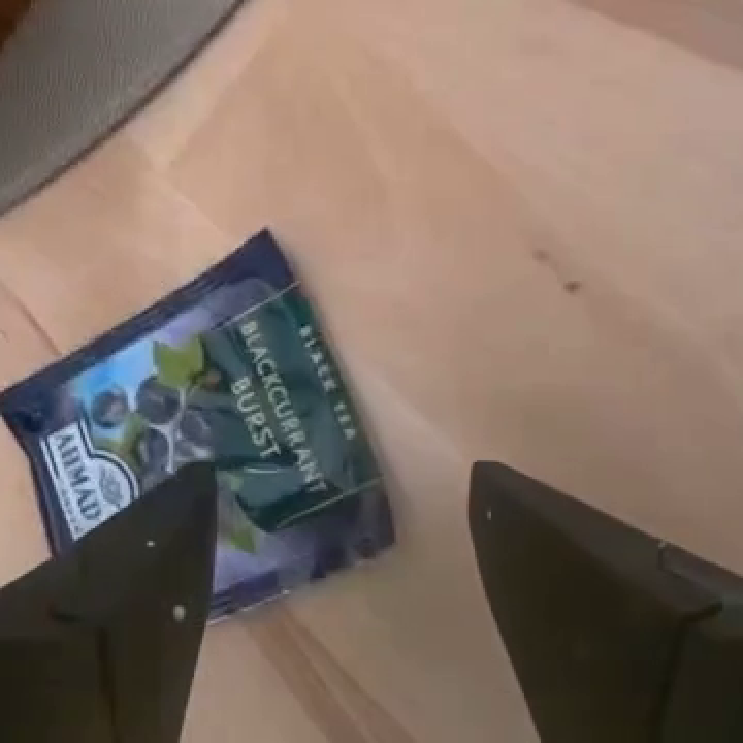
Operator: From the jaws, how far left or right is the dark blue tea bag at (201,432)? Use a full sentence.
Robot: For the fingers to line up with the dark blue tea bag at (201,432), the hand should shift 2.8 centimeters to the left.
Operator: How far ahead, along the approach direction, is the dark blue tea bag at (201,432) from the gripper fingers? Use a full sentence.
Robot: Measured along the approach axis, the fingertips are short of the dark blue tea bag at (201,432) by 3.0 centimeters.
